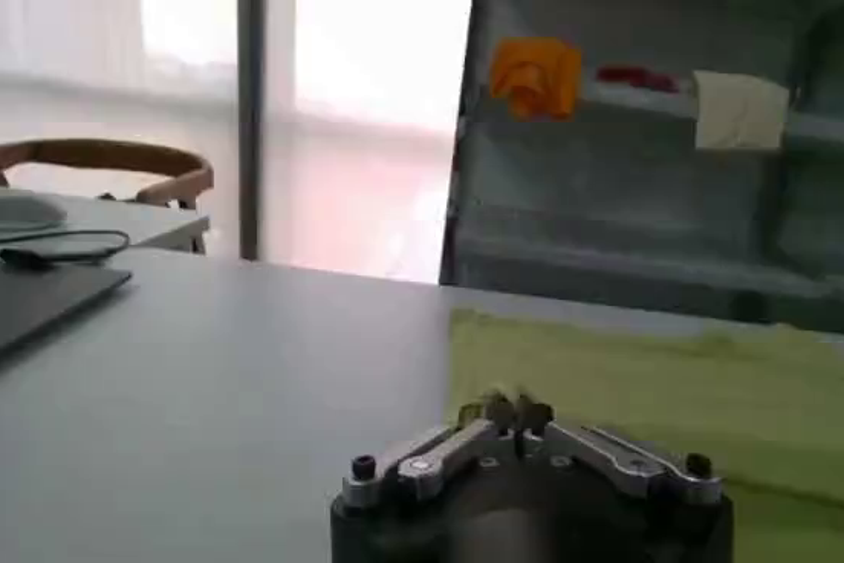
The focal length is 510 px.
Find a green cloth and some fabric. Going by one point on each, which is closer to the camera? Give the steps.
Green cloth: pixel (831, 433), depth ~ 39.3 cm
Fabric: pixel (535, 69), depth ~ 102.1 cm
Comparison: 39.3 < 102.1
Closer: green cloth
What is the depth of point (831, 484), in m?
0.328
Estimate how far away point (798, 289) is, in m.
1.199
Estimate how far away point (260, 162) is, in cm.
166.6
